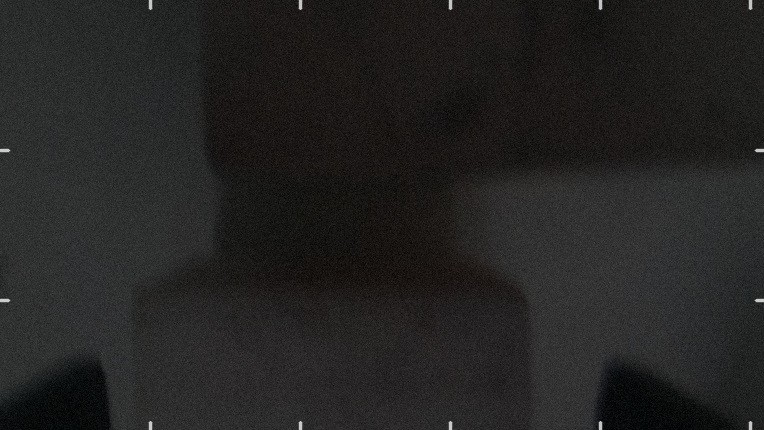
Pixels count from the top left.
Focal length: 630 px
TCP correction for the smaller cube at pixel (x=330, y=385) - 0.3 centimeters left and 2.1 centimeters up
